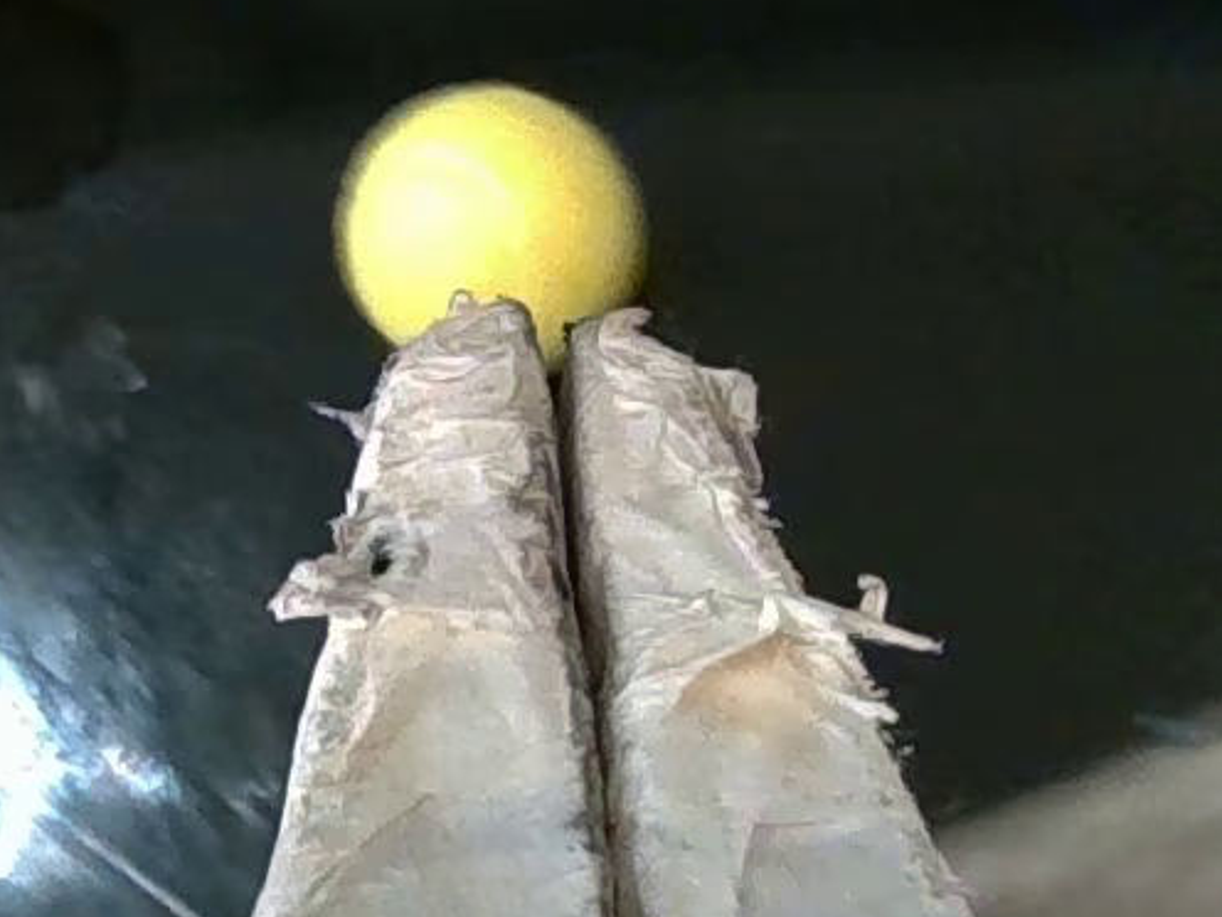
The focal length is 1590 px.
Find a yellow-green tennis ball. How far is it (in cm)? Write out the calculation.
Pixel: (489, 191)
Edges: (341, 200), (644, 238)
Size in the image = sqrt((644 - 341)^2 + (238 - 200)^2) = 305 px
True size ≈ 6.7 cm
Depth = focal length * true size / size in the image = 1590 * 6.7 / 305 = 34.9 cm
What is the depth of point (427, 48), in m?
0.411
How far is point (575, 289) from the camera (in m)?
0.329
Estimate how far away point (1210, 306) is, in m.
0.350
